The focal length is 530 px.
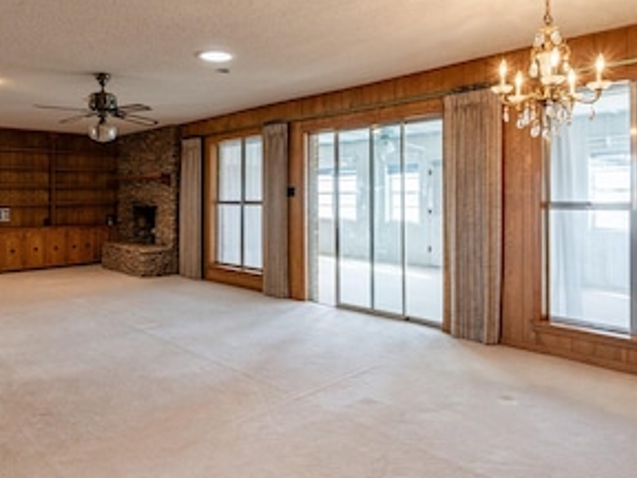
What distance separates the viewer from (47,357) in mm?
4666

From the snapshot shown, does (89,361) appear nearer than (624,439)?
No

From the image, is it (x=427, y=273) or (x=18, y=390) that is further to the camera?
(x=427, y=273)

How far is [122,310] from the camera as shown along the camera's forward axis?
6542 mm

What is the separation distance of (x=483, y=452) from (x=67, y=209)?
1012 cm

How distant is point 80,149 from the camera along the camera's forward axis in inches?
427

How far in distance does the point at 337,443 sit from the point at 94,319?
13.2 ft

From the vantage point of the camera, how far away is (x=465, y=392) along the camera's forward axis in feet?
12.9

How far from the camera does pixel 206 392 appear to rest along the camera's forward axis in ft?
12.6

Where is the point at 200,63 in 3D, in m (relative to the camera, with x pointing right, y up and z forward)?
(-1.18, 1.75, 5.06)

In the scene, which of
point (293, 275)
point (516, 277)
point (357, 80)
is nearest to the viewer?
point (516, 277)

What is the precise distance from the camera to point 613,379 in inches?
167

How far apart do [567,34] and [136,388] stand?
4.50m

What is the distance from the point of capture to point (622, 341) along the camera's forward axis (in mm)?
4411

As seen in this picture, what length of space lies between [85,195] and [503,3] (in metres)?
9.77

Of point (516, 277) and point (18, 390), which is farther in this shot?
point (516, 277)

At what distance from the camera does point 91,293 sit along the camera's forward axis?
769 cm

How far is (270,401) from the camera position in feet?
12.1

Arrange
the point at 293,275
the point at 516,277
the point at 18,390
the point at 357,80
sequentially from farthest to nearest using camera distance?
the point at 293,275 → the point at 357,80 → the point at 516,277 → the point at 18,390

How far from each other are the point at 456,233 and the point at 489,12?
220 centimetres

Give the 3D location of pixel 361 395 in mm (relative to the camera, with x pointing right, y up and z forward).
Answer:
(296, -1096, 3873)

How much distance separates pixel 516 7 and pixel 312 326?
367cm

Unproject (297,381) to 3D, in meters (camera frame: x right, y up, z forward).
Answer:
(-0.17, -1.07, 4.11)
